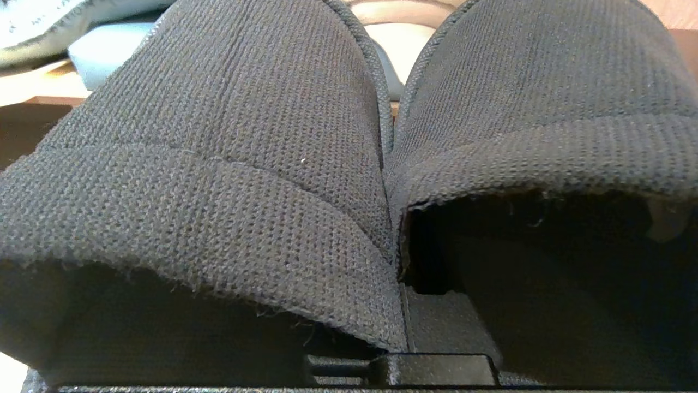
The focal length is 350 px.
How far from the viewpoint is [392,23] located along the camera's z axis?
0.69 meters

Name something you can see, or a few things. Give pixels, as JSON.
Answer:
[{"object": "dark charcoal fabric slippers", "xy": [229, 163]}]

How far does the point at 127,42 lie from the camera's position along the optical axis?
24.87 inches
